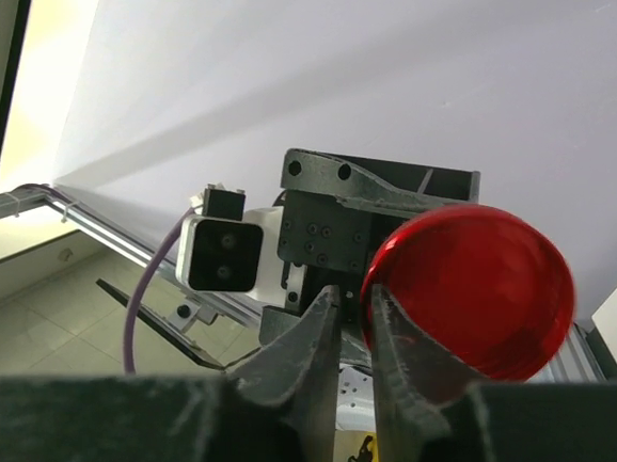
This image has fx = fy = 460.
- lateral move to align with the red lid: 0.04 m right
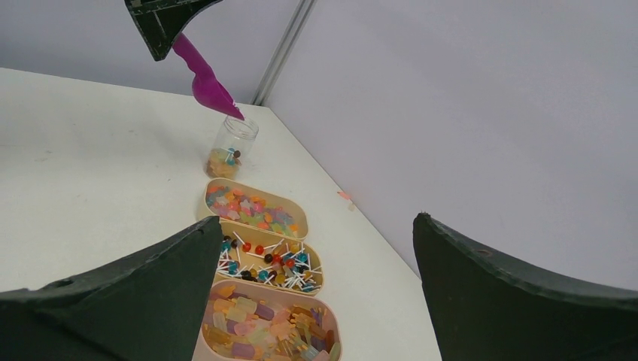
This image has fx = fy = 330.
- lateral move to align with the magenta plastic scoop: 0.16 m left
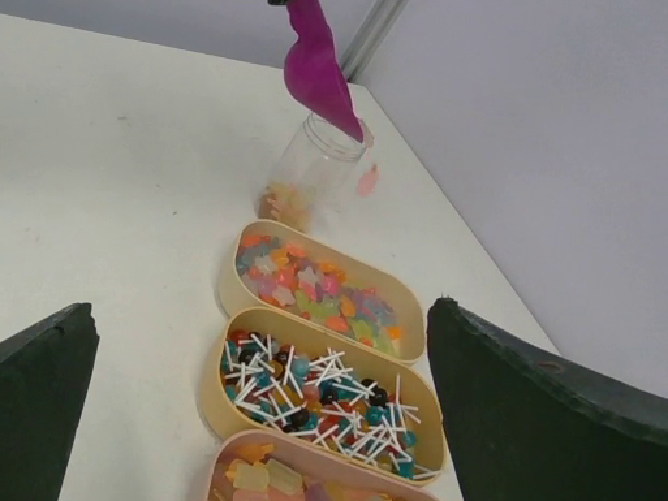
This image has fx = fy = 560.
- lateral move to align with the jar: 0.05 m right
